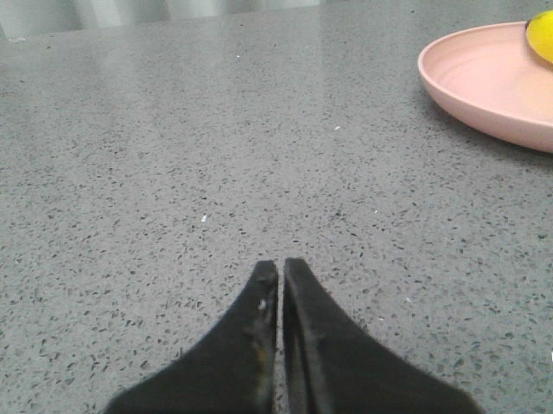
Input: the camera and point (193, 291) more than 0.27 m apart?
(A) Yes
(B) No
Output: (B)
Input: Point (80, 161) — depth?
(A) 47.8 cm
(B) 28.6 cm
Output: (B)
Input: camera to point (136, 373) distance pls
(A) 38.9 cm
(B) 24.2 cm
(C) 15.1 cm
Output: (C)
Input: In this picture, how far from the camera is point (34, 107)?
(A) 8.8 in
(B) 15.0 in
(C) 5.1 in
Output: (B)
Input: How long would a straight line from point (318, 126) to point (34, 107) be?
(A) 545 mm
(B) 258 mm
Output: (B)
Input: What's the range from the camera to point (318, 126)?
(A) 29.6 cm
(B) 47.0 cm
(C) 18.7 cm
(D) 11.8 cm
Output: (A)
